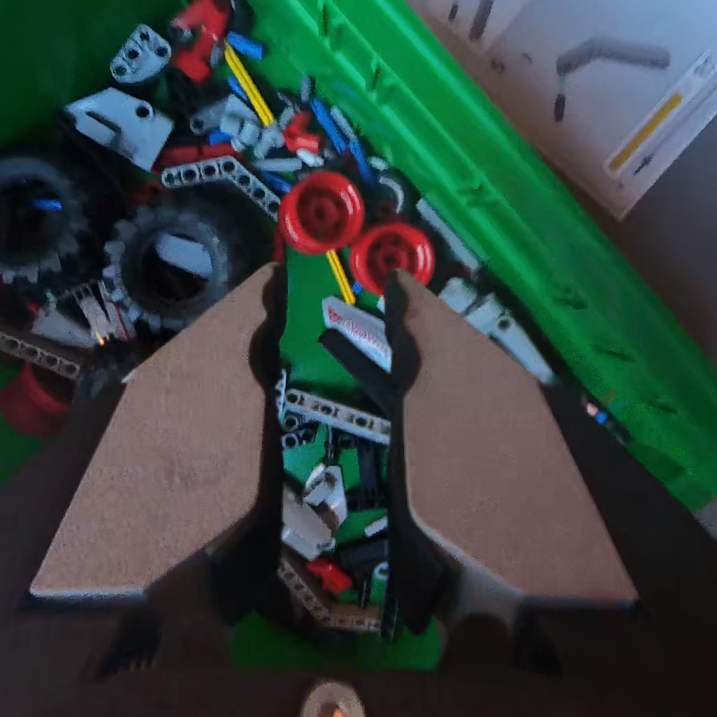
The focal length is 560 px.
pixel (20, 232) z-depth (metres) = 0.223
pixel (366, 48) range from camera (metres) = 0.160
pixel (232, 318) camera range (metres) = 0.109
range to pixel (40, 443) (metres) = 0.228
